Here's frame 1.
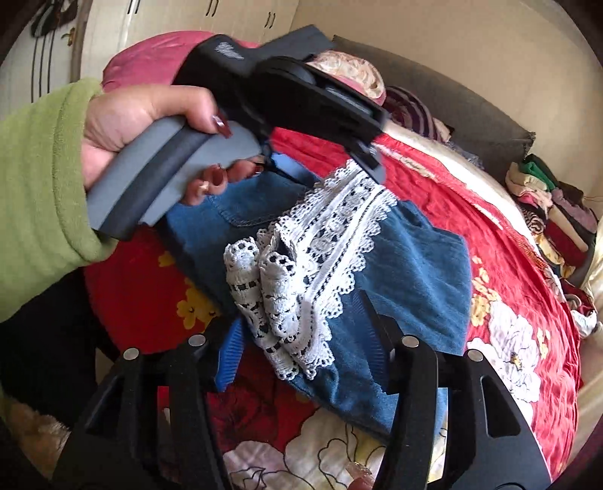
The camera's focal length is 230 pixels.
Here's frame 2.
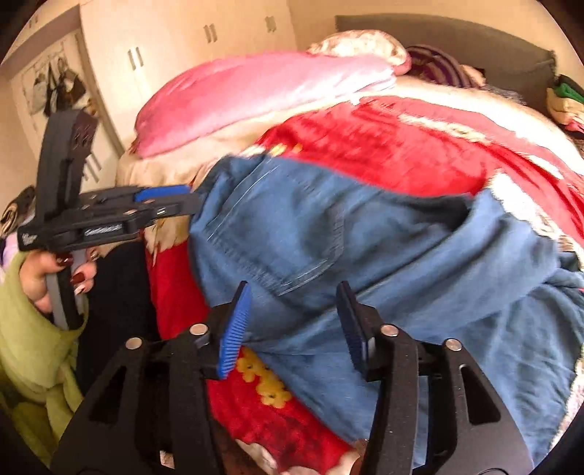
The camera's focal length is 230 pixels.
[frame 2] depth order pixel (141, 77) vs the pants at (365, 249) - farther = pixel (141, 77)
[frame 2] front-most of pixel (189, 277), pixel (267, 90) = pixel (189, 277)
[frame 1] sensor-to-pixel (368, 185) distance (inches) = 8.3
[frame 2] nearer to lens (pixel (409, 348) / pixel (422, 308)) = pixel (409, 348)
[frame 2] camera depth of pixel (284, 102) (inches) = 24.1
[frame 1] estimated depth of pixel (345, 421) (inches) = 4.0
